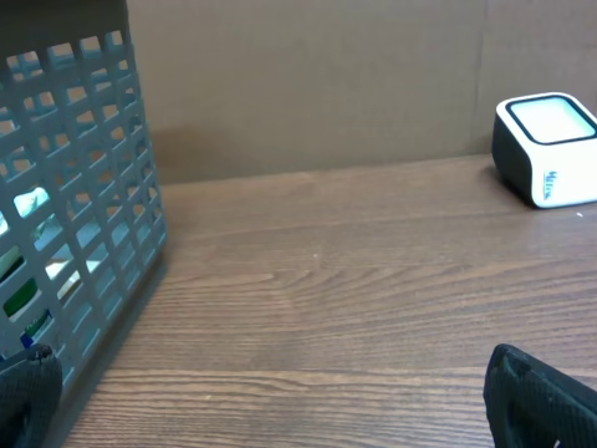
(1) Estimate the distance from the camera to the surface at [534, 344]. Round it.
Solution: 30 cm.
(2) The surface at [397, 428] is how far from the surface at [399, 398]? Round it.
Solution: 2 cm.
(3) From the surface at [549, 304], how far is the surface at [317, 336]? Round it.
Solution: 18 cm.
